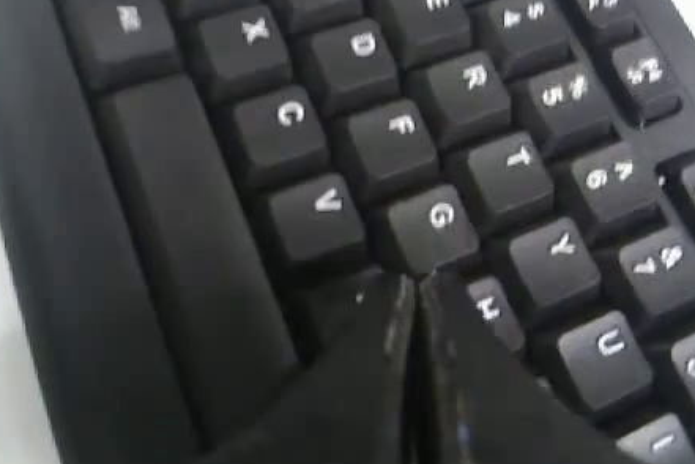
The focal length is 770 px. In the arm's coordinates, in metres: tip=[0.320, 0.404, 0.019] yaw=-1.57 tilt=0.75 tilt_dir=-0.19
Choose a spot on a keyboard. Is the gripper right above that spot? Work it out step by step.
Keyboard: pixel (292, 51)
Where the gripper would land: (399, 379)
Gap right in the image ≈ -0.022 m
Gap up in the image ≈ 0.063 m
Image right, in the arm's axes = (cos(yaw), sin(yaw)) = (cos(-1.57), sin(-1.57)) = (0.001, -1.000)
Image up, in the arm's axes = (-sin(yaw), cos(yaw)) = (1.000, 0.001)
Move = gap right * image right + gap up * image up = -0.022 * (0.001, -1.000) + 0.063 * (1.000, 0.001) = (0.063, 0.022) m
Goal = tip + move = (0.320, 0.404) + (0.063, 0.022) = (0.383, 0.426) m
Distance to move = sqrt(0.063^2 + 0.022^2) = 0.067 m
Lined up (within 0.02 m)? 0.067 >= 0.02, so no
